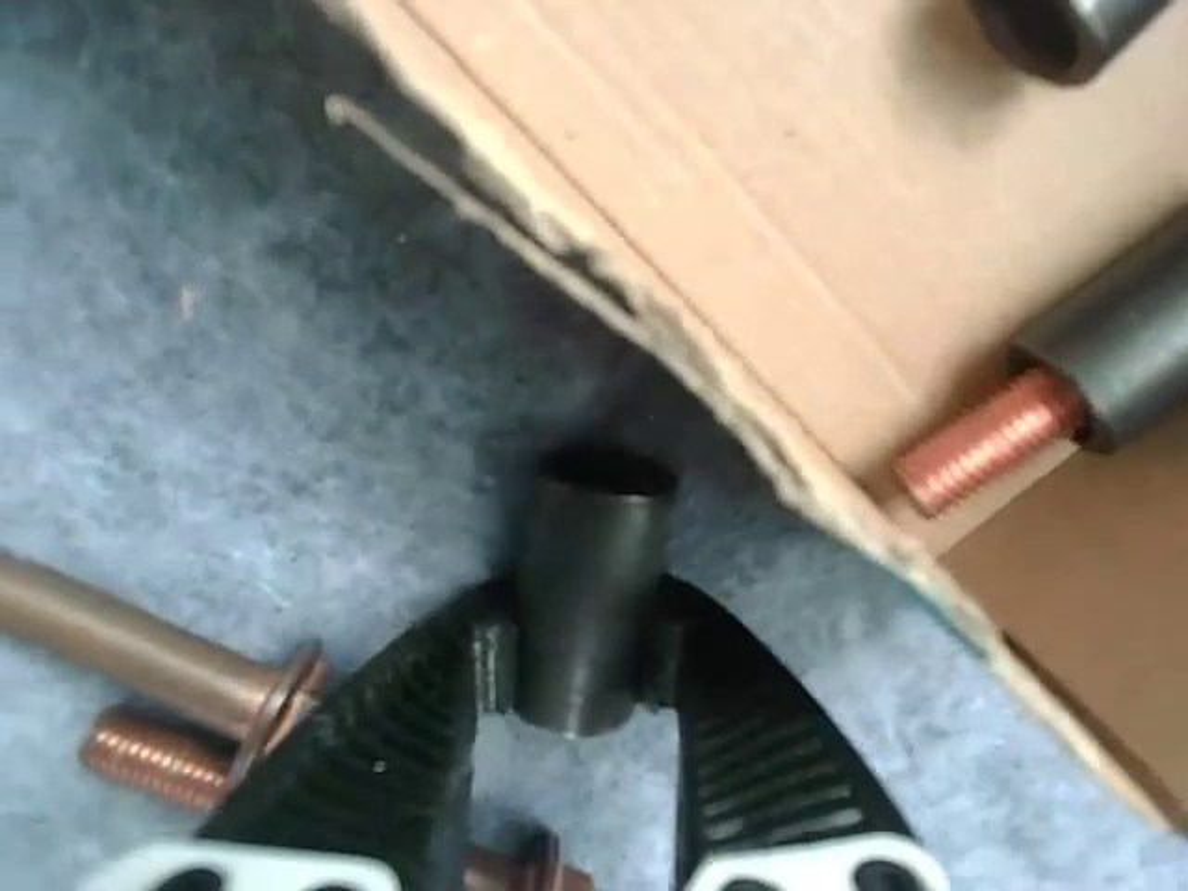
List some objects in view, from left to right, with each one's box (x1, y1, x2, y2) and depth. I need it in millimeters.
copper threaded bolt: [80, 707, 230, 811]; 113 mm
cardboard box: [327, 0, 1188, 824]; 102 mm
copper threaded bolt: [895, 368, 1088, 516]; 100 mm

